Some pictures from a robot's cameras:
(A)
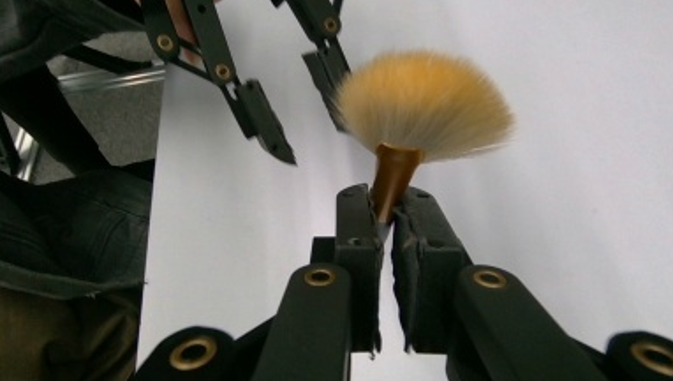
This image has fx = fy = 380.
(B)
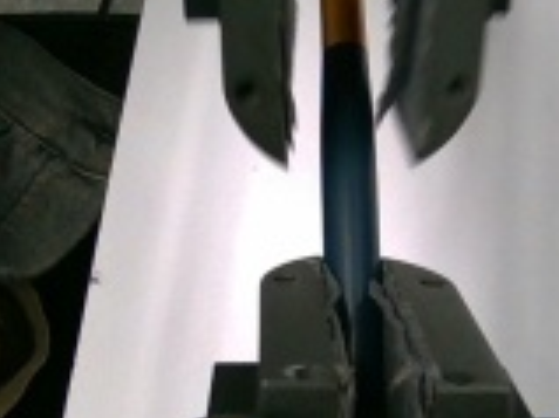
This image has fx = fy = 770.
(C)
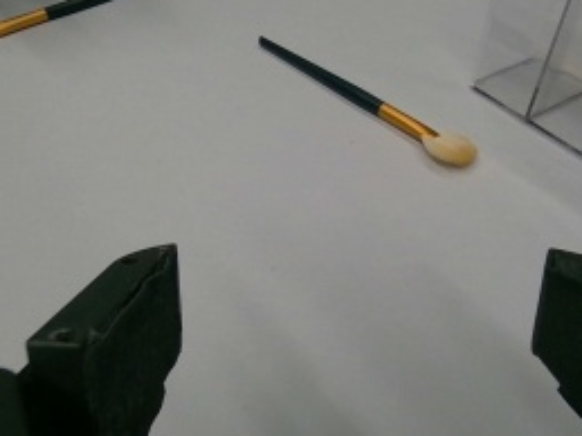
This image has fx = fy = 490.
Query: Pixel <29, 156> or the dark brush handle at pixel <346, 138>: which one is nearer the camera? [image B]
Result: The dark brush handle at pixel <346, 138>.
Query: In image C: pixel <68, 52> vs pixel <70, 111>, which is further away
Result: Pixel <68, 52>.
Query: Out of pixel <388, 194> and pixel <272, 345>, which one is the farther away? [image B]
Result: Pixel <388, 194>.
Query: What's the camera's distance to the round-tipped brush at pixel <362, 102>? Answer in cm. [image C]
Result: About 26.2 centimeters.
